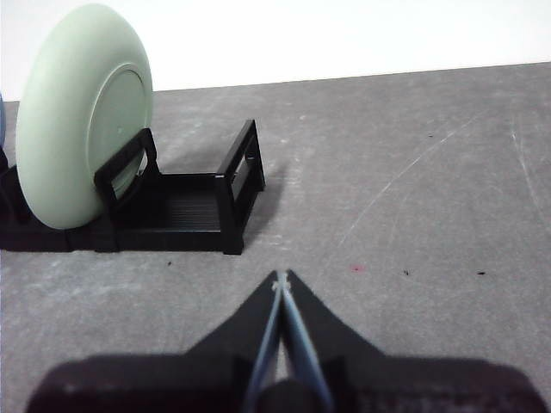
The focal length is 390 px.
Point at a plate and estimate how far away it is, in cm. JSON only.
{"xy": [87, 101], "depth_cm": 28.8}
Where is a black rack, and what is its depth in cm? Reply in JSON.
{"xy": [170, 211], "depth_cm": 40.1}
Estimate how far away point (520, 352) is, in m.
0.232
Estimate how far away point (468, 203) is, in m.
0.360
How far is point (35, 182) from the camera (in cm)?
28.0
